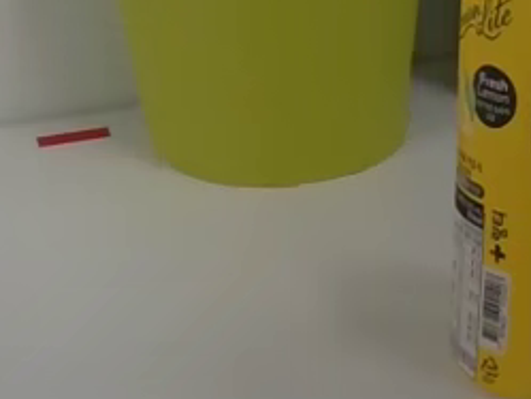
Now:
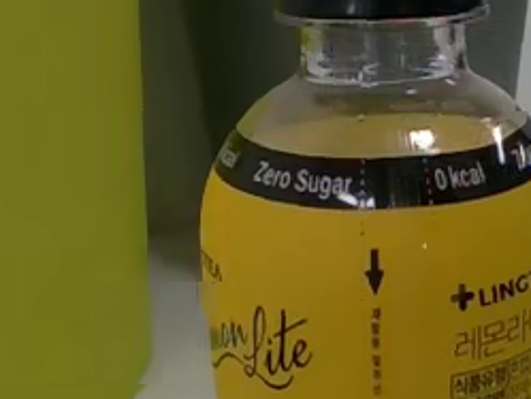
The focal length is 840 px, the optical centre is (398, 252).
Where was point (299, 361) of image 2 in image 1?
[505, 22]
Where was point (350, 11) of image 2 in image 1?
out of view
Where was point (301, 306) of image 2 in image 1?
out of view
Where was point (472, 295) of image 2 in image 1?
out of view
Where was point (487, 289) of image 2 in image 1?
out of view
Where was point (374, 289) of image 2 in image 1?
out of view
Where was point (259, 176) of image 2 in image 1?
out of view
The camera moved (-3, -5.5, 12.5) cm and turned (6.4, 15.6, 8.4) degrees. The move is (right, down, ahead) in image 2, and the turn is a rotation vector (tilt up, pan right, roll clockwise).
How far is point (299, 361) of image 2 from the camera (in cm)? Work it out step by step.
Match in image 1: (505, 22)
Lens distortion: small
Corrected for the turn = (505, 22) rotated by (-6.4, -15.6, -8.4) degrees = (248, 123)
Disparity in y = 123 − 361 = -238 px
Pixels from centre = 123 − 252 = -129 px
Depth = (focal length × move down − pixels from centre × move ahead) / disparity = (840 × (-5.5) − (-129) × 12.5) / (-238) = (-4620 − (-1612.5)) / (-238) = -3007.5 / (-238) = 12.6 cm
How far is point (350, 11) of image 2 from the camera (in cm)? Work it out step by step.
Match in image 1: out of view, so can't triangulate
Estimated depth ≈ 11.7 cm
